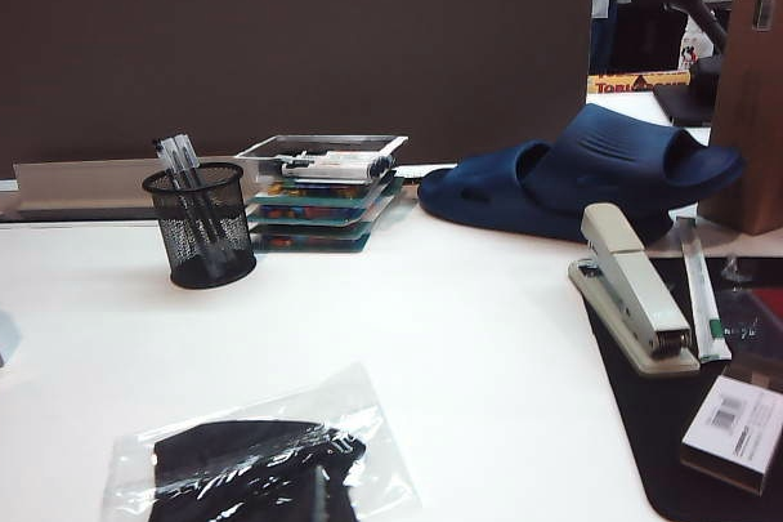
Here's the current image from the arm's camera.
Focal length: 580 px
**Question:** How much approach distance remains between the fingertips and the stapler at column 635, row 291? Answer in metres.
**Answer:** 0.261 metres

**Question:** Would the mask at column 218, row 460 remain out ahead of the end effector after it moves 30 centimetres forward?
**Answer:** No

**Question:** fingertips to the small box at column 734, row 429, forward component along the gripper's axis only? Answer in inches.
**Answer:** 6.1 inches

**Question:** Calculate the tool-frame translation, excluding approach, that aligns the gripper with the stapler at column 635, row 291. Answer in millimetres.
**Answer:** Right by 173 millimetres, then down by 140 millimetres

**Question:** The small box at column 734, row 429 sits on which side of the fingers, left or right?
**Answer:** Right

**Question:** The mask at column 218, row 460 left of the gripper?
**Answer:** Yes

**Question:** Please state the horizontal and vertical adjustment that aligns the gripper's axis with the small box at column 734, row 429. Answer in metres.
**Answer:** Right by 0.190 metres, then down by 0.153 metres

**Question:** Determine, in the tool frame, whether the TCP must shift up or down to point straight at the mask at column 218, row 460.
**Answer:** Down

